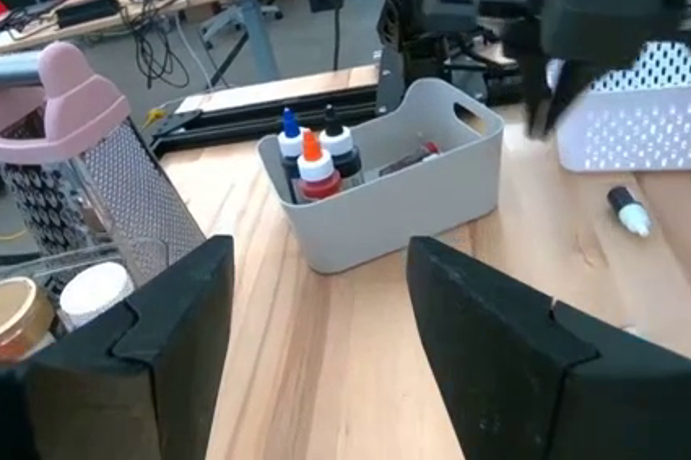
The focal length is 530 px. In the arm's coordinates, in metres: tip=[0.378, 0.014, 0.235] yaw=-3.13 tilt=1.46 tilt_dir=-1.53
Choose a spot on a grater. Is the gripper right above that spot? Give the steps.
Grater: pixel (86, 184)
Going straight down, the gripper lands: below the picture
Error right in the picture ≈ -0.167 m
Error up in the picture ≈ 0.238 m
Picture right, in the arm's axes = (cos(yaw), sin(yaw)) = (cos(-3.13), sin(-3.13)) = (-1.000, -0.012)
Picture up, in the arm's axes = (-sin(yaw), cos(yaw)) = (0.012, -1.000)
Move = error right × picture right + error up × picture up = -0.167 × (-1.000, -0.012) + 0.238 × (0.012, -1.000) = (0.170, -0.236) m
New position = tip + move = (0.378, 0.014) + (0.170, -0.236) = (0.548, -0.222) m
Length of the move = √(0.170² + (-0.236)²) = 0.291 m
Lined up (within 0.02 m)? 0.291 ≥ 0.02, so no
